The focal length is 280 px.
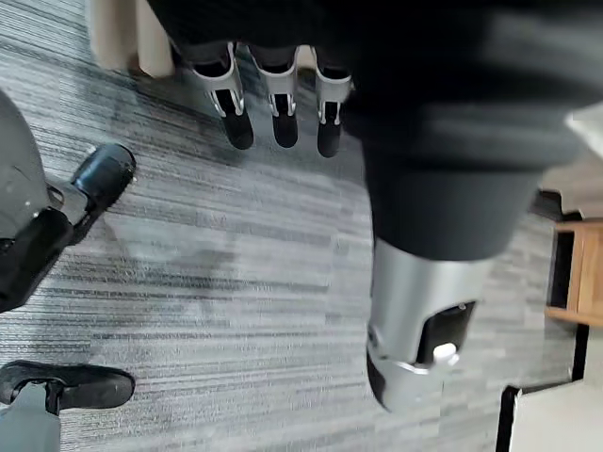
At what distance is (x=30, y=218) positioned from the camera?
22.3 cm

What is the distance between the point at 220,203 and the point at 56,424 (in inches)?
16.09

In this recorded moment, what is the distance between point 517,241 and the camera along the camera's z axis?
1102 millimetres

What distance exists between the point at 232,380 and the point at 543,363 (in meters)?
1.362

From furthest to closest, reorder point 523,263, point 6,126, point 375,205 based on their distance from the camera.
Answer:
point 523,263, point 6,126, point 375,205

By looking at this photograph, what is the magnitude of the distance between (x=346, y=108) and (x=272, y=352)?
676 millimetres

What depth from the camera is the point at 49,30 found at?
46.5 centimetres

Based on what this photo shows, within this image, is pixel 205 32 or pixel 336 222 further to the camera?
pixel 336 222

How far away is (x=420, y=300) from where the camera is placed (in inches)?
2.84

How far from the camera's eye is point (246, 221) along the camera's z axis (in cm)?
61.9

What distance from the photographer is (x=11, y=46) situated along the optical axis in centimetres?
44.5

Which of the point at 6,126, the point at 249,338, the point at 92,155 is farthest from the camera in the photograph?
the point at 249,338

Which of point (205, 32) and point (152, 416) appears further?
point (152, 416)

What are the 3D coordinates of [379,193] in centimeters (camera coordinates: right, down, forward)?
(1.7, -1.0, 6.9)

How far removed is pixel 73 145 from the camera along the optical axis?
1.613 feet

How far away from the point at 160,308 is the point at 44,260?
34.7 centimetres

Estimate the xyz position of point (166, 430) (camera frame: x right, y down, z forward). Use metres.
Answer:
(-0.287, 0.393, 0.572)

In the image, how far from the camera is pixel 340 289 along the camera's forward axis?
0.732 m

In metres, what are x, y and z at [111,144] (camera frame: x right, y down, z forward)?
(-0.352, -0.161, 0.508)

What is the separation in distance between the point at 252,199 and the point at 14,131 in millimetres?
457

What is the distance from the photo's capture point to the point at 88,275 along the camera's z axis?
511 millimetres

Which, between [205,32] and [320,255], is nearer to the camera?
[205,32]

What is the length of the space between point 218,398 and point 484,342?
0.922 metres
